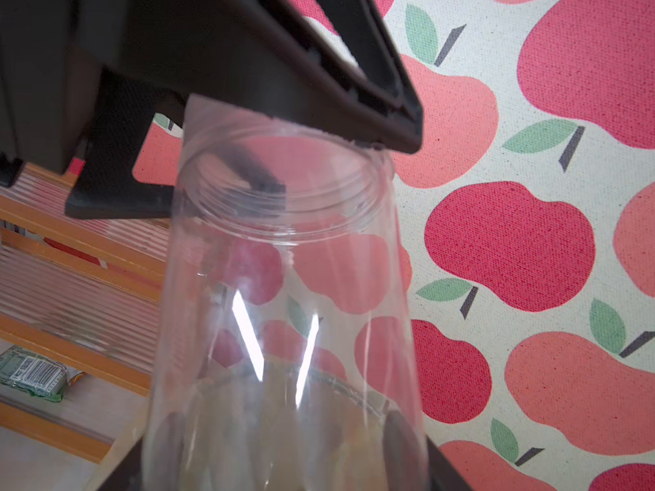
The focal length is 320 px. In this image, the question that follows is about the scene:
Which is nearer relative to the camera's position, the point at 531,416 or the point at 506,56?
the point at 506,56

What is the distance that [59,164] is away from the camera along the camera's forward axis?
0.219 ft

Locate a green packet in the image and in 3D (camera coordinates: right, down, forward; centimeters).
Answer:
[25, 369], at (-40.2, 15.4, 37.1)

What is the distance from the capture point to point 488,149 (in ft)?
1.43

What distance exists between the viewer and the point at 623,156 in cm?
41.5

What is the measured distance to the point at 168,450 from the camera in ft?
0.20

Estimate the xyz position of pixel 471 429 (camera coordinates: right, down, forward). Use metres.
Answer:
(0.213, 0.262, 0.529)

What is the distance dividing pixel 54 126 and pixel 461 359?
21.37 inches

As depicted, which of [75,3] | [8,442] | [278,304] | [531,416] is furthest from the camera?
[531,416]

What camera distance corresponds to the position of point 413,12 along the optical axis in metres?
0.41

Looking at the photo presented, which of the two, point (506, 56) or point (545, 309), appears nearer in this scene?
point (506, 56)

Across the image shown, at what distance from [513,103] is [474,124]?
0.04m

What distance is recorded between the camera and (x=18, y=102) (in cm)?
5.3

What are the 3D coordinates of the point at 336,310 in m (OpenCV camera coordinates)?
(0.002, 0.015, 0.078)

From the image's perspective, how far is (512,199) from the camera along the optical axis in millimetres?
444

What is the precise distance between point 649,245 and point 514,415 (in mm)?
261

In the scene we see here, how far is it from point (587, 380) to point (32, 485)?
2.269 ft

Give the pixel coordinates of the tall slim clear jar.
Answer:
[285, 293]

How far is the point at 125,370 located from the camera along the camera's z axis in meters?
0.31
